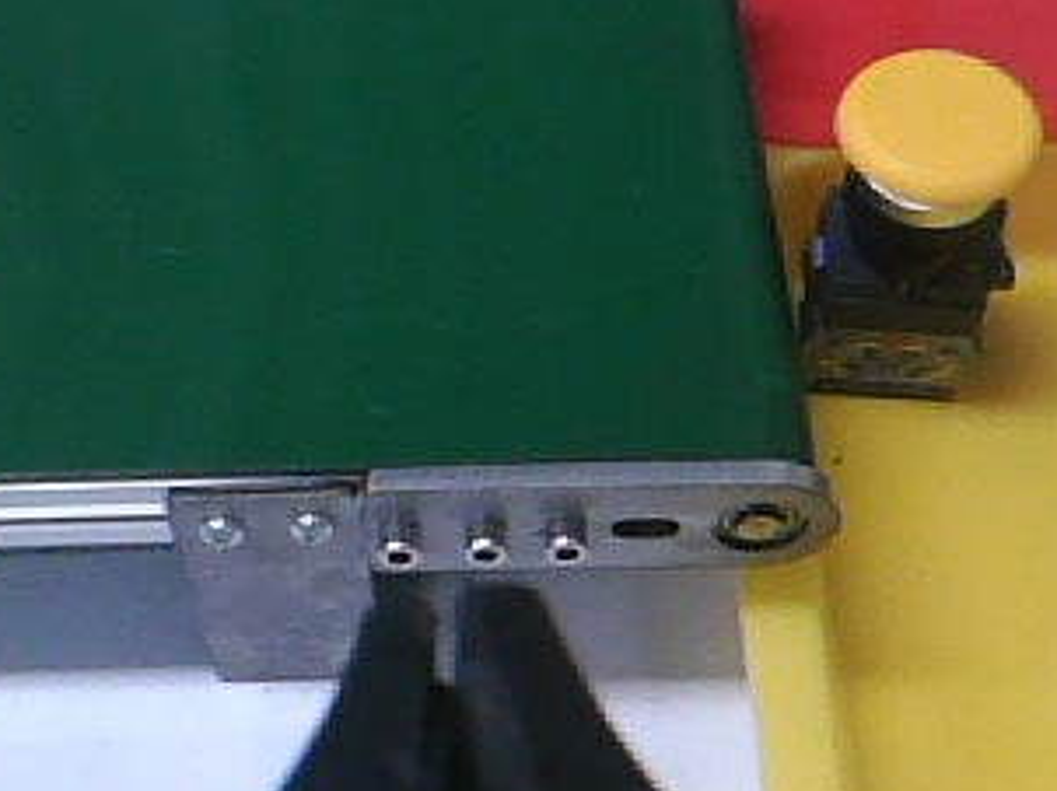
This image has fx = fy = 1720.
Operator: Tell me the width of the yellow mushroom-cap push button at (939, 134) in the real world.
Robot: 0.037 m.
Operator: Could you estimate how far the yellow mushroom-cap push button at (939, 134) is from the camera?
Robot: 0.324 m.
